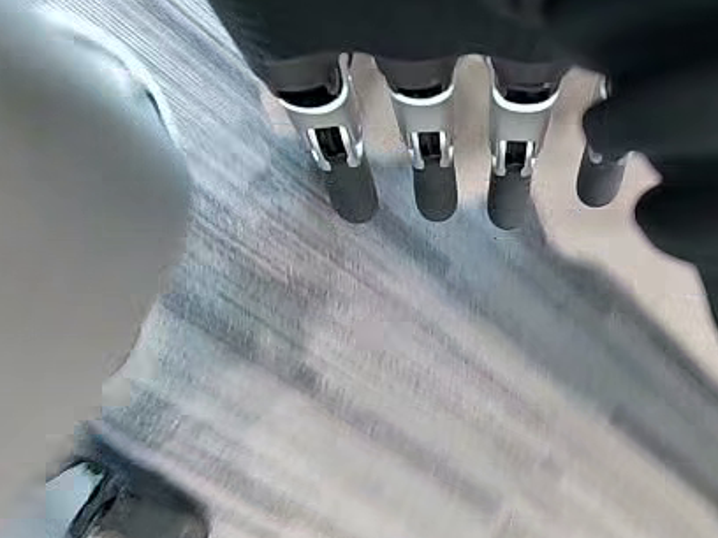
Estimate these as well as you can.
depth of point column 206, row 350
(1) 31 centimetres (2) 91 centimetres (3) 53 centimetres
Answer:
(3) 53 centimetres
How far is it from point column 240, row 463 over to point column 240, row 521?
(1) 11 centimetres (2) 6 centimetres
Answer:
(2) 6 centimetres
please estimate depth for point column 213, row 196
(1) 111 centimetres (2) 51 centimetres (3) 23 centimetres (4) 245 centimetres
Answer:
(2) 51 centimetres
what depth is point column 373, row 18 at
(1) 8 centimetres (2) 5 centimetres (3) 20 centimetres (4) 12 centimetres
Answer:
(1) 8 centimetres
